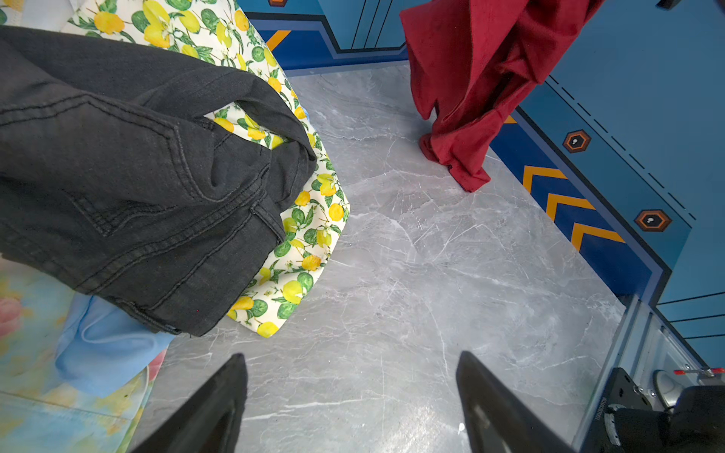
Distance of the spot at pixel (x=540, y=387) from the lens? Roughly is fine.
The photo places the spot at pixel (x=540, y=387) at a depth of 15 in.
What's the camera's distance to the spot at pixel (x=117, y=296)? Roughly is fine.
The range from the camera to the spot at pixel (x=117, y=296) is 8 in.
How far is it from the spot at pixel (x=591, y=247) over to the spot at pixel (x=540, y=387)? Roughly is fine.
The 3D distance between the spot at pixel (x=591, y=247) and the spot at pixel (x=540, y=387) comes to 16 in.
